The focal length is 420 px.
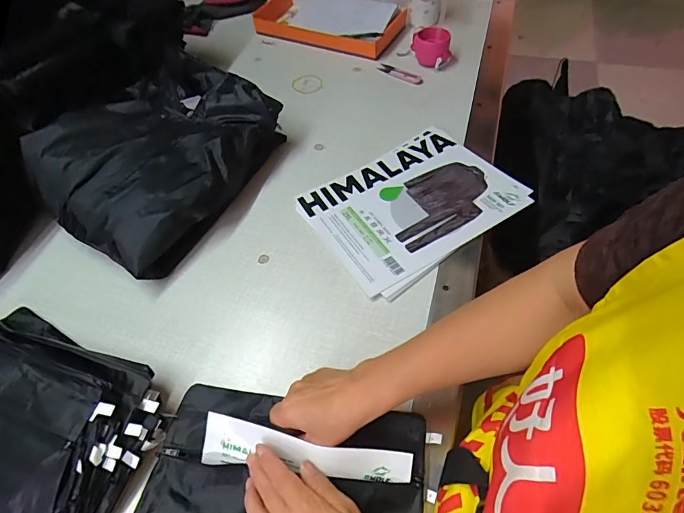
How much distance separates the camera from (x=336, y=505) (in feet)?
1.20

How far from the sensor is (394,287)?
538 millimetres

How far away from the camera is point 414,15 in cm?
89.2

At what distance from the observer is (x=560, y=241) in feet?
3.14

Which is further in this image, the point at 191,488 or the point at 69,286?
the point at 69,286

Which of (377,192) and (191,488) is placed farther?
(377,192)

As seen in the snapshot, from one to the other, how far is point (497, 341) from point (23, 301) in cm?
60.9

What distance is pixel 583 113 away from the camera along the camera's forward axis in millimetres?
996

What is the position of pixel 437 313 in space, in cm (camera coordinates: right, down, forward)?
(12.1, 7.2, 52.5)

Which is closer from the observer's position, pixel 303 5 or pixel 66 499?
pixel 66 499

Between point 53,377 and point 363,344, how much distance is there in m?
0.33

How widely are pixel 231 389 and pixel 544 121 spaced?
0.94 meters

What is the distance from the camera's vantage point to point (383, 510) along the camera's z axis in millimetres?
390

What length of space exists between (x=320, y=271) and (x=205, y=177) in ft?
0.69

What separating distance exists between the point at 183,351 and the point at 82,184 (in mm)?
294

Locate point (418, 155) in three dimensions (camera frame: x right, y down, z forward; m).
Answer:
(0.124, -0.164, 0.675)

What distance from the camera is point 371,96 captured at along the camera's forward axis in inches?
35.01

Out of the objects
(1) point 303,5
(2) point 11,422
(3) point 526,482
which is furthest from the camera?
(1) point 303,5

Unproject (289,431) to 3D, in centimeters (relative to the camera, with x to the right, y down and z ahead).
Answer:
(-5.2, 17.1, 40.6)

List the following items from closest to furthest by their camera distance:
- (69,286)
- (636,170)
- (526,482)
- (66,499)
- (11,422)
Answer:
(526,482), (66,499), (11,422), (69,286), (636,170)

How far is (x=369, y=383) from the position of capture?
1.240 ft

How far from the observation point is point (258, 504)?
0.38 meters

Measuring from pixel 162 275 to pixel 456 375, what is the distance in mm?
404
